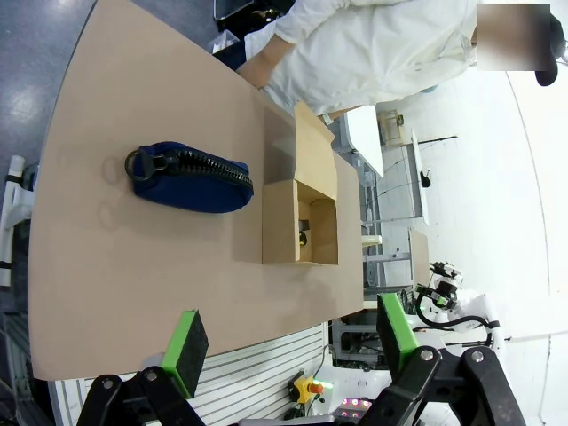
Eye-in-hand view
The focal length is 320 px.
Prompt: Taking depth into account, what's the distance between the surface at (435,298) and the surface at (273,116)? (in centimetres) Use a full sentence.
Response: The distance of the surface at (435,298) from the surface at (273,116) is about 79.0 centimetres.

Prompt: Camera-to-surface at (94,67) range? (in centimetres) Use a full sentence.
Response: The estimated depth of the surface at (94,67) from the camera is 38.2 centimetres.

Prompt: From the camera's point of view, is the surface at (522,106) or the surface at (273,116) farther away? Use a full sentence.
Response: Of the pair the surface at (273,116) and the surface at (522,106), the one farther out is the surface at (522,106).

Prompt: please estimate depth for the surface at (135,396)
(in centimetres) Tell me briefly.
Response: The surface at (135,396) sits 8.6 centimetres from the camera.

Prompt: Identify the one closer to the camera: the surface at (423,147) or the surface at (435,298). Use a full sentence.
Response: From the camera's viewpoint, the closer of the surface at (423,147) and the surface at (435,298) is the surface at (435,298).

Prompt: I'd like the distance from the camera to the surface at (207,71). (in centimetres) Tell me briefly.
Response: The surface at (207,71) sits 60.1 centimetres from the camera.

